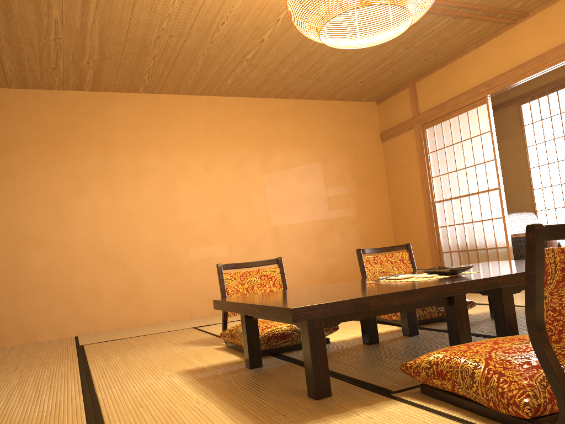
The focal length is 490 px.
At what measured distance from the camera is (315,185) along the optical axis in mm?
6095

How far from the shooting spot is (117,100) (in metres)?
5.25

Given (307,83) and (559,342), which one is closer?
(559,342)

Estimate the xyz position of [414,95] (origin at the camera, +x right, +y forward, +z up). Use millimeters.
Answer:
(1591, 5914, 1529)

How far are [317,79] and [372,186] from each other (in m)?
1.66

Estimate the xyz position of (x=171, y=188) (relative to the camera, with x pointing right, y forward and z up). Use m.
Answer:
(-1.22, 5.37, 0.36)

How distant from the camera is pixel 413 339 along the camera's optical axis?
8.99 feet

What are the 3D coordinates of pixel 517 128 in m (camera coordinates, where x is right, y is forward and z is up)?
(3.17, 6.60, 1.25)

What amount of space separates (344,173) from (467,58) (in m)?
1.95

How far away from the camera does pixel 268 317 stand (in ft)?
6.15

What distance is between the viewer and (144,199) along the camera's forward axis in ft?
17.2

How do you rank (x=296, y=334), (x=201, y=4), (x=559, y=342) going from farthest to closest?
(x=201, y=4), (x=296, y=334), (x=559, y=342)

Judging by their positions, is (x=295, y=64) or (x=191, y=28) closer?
(x=191, y=28)

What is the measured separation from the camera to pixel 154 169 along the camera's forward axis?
5320 mm

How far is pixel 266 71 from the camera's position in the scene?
5128 mm

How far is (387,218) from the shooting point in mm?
6471

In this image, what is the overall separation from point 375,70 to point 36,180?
148 inches

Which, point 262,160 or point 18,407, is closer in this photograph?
point 18,407

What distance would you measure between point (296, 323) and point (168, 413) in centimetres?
59

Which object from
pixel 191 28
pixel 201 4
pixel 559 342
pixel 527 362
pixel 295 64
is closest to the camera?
pixel 559 342

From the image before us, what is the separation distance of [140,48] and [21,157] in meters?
1.67

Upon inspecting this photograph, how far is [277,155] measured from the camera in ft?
19.5

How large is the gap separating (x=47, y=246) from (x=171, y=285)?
4.21ft
